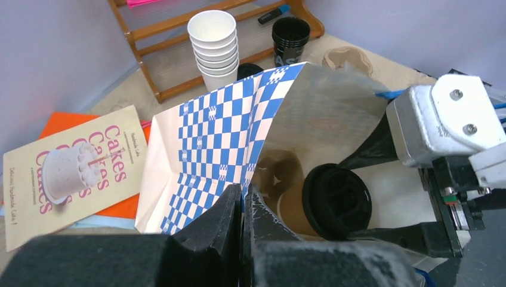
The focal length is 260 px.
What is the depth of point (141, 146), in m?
0.521
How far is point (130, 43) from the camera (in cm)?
50.4
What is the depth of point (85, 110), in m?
0.607
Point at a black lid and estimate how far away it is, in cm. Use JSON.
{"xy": [336, 197], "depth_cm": 28.4}
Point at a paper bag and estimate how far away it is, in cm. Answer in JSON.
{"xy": [209, 125], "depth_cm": 18.4}
